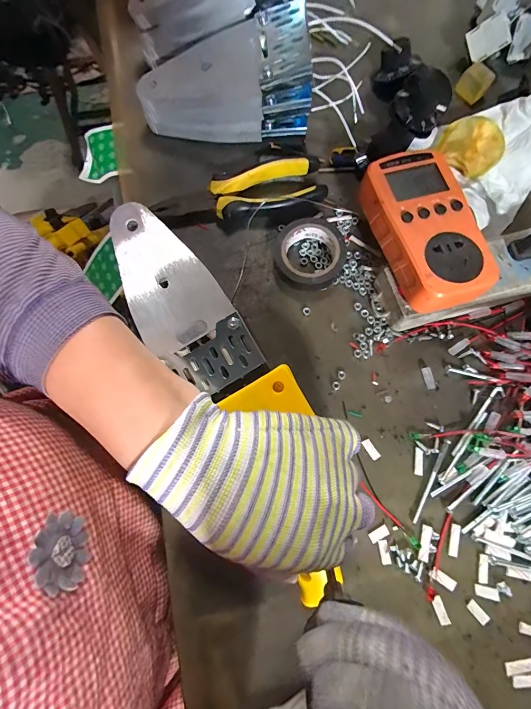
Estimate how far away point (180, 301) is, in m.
0.237
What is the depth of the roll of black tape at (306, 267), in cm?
30.1
